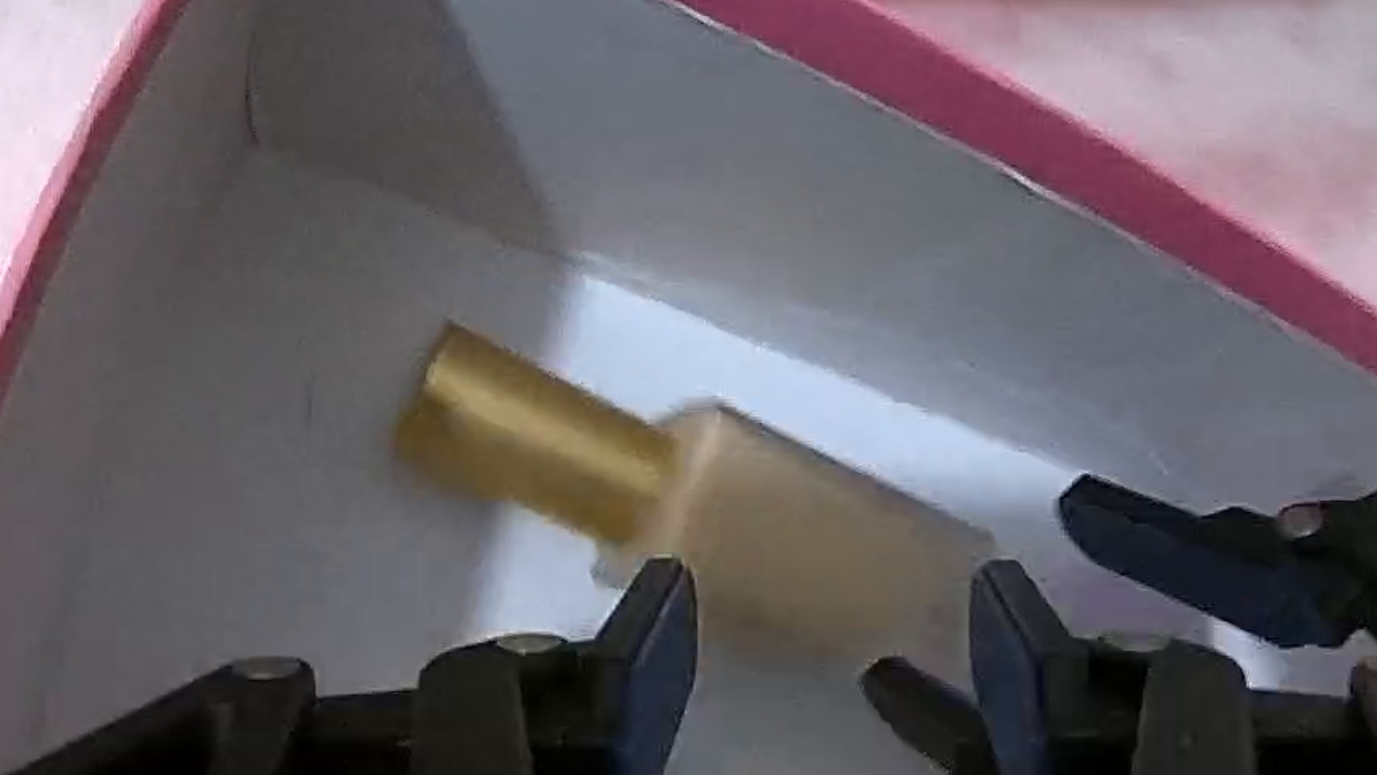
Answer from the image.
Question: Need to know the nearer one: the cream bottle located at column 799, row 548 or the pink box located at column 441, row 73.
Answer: the pink box

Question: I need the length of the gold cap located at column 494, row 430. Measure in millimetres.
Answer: roughly 43 millimetres

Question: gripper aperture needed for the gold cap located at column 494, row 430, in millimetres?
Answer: roughly 22 millimetres

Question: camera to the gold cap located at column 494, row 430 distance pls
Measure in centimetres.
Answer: roughly 18.7 centimetres

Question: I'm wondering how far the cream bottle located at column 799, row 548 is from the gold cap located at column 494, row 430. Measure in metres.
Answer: roughly 0.054 metres

